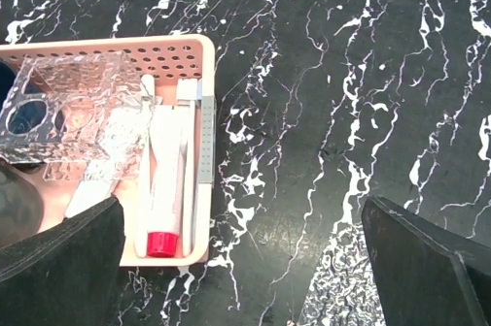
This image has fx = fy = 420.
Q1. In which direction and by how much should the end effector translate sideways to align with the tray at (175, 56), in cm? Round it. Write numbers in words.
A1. Left: six centimetres.

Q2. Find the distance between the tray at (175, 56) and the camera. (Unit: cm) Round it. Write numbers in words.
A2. Forty-two centimetres.

